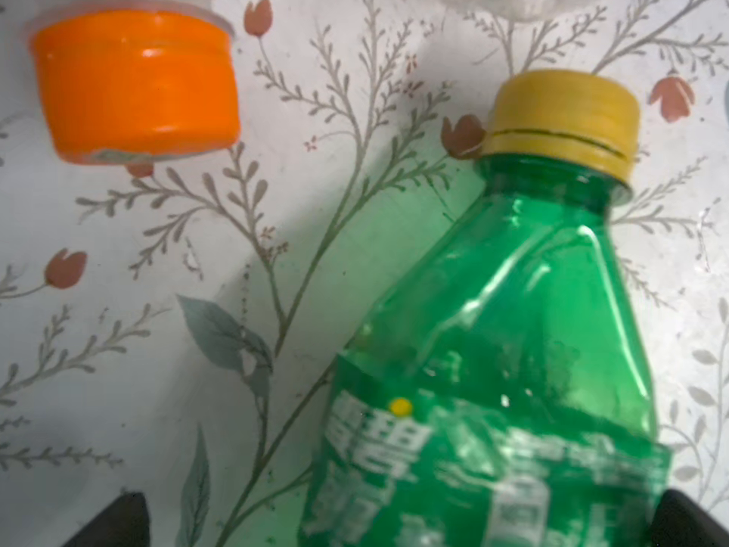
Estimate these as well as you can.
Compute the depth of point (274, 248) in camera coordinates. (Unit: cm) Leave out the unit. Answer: 12
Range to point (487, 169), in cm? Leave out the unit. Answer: 10
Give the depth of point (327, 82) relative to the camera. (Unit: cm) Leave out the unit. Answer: 12
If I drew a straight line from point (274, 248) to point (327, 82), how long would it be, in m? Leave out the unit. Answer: 0.04
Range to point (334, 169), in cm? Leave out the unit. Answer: 12
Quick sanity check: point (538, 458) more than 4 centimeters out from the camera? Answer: Yep
